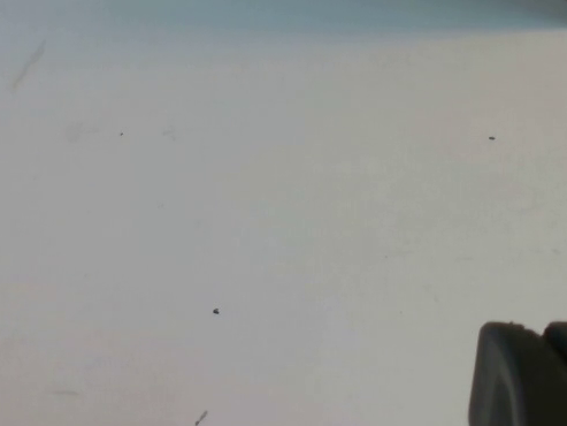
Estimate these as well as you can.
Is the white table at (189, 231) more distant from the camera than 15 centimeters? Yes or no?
yes
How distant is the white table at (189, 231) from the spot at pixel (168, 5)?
23.5 centimeters
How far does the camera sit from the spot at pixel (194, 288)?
29.7 centimeters
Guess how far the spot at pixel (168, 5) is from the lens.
49.6 centimeters
